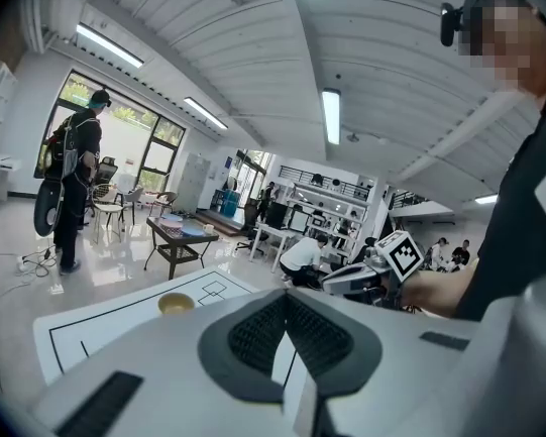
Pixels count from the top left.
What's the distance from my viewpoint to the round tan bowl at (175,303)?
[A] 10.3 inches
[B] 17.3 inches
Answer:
[B] 17.3 inches
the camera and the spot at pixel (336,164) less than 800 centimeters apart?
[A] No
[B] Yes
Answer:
[B] Yes
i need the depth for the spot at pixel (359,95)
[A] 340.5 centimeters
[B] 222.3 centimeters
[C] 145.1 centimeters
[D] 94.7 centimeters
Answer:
[C] 145.1 centimeters
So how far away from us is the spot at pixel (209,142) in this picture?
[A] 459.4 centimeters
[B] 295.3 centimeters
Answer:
[A] 459.4 centimeters
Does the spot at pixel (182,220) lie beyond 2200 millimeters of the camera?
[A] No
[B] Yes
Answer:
[A] No
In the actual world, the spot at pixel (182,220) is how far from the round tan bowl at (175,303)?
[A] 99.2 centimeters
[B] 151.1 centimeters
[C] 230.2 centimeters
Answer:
[B] 151.1 centimeters
